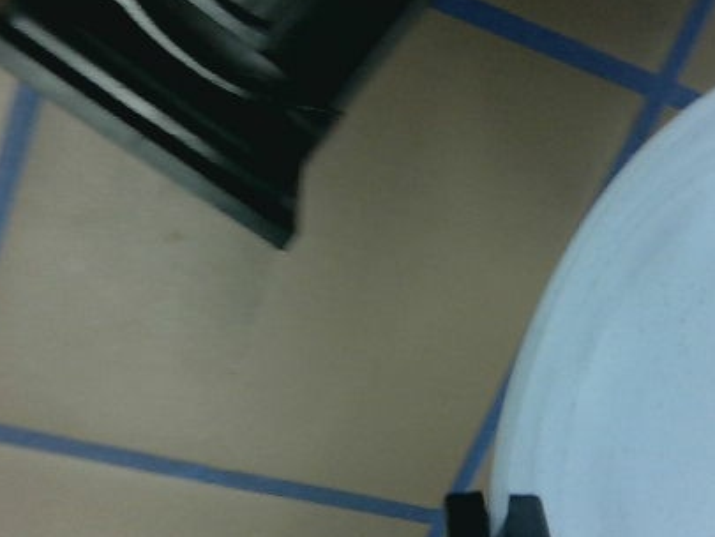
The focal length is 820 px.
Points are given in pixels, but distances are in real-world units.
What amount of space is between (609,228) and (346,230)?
7.15 inches

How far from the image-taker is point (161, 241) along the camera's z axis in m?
0.348

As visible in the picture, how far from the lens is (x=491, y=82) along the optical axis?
33.2 cm

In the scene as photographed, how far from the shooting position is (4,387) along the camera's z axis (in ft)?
1.211

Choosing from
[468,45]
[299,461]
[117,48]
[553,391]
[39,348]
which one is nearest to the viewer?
[553,391]

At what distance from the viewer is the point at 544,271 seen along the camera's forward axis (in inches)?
14.54

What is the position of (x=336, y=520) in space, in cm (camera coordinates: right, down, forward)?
(-1.0, 12.5, 41.3)

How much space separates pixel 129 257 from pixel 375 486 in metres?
0.163

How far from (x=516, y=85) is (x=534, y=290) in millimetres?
95

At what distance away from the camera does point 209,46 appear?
286 millimetres

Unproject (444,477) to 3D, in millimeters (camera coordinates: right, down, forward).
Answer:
(43, 104, 409)

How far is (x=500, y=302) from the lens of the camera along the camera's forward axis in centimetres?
37.3

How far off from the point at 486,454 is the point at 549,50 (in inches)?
7.86

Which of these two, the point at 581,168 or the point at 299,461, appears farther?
the point at 299,461

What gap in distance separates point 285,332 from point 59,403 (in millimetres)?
103

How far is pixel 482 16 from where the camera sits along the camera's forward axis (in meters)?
0.321

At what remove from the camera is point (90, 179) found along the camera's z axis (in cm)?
33.6

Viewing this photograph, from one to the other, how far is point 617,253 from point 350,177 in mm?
171

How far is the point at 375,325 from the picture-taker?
37.2cm

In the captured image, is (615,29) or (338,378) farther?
(338,378)

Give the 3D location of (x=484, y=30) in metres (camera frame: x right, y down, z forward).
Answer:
(0.051, -0.095, 0.324)

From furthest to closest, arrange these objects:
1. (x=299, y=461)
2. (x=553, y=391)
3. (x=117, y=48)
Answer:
1. (x=299, y=461)
2. (x=117, y=48)
3. (x=553, y=391)

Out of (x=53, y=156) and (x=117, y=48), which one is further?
(x=53, y=156)
